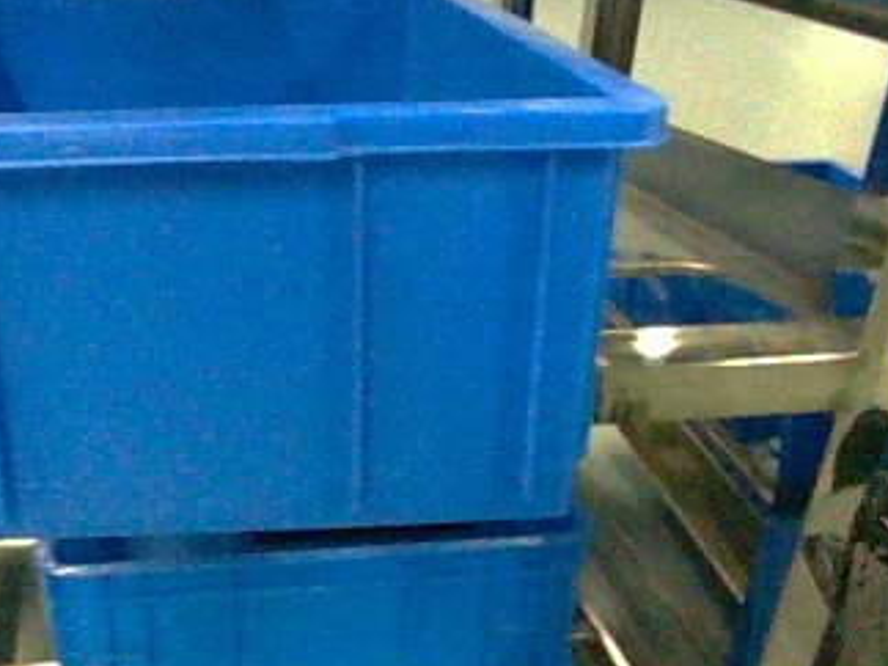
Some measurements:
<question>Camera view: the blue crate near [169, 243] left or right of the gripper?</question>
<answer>Left</answer>
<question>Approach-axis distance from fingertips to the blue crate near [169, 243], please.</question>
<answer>26.2 cm</answer>
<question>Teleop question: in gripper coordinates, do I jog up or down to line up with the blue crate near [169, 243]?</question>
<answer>Down</answer>
